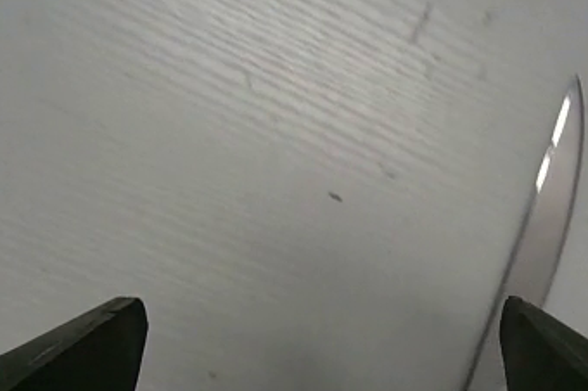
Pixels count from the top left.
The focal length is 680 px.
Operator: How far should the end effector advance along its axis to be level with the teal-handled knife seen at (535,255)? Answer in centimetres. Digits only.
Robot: 7.2
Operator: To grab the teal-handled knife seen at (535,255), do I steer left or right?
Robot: right
